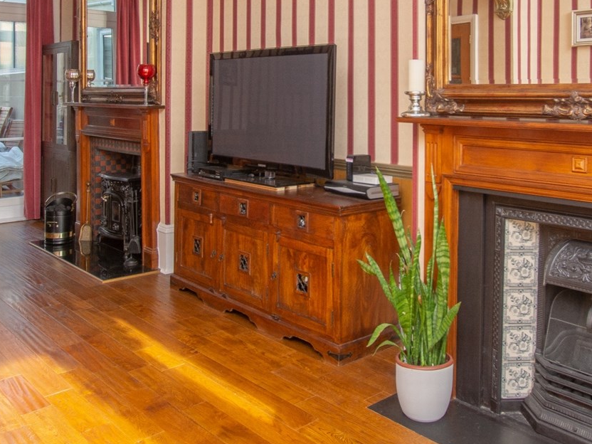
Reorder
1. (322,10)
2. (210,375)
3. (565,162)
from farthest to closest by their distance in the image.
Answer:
(322,10), (210,375), (565,162)

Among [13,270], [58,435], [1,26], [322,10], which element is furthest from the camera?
[1,26]

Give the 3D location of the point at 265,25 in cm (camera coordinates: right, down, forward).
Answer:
(-19, -132, 429)

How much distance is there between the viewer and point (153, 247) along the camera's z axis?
5018 mm

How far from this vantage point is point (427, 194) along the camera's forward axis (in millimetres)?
2806

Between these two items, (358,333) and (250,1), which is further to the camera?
(250,1)

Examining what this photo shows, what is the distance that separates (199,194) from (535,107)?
231 cm

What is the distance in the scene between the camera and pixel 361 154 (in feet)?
11.7

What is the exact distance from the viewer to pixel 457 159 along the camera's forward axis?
2.64m

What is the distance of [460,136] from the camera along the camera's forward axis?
2.60 m

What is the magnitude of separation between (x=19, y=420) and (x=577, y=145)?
2.35m

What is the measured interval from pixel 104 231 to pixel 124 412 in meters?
3.12

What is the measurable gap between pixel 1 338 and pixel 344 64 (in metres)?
2.35

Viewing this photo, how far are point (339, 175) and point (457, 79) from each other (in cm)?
127

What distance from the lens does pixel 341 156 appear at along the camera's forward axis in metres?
3.80

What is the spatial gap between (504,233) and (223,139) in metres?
2.22

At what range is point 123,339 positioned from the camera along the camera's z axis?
361 cm

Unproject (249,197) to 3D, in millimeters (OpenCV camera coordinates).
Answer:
(-245, -151, 3676)

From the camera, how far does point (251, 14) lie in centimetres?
441

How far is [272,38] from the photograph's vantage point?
425 centimetres

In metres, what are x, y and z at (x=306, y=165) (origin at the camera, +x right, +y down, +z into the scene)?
(0.07, -0.32, 3.62)

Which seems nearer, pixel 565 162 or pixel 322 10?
pixel 565 162
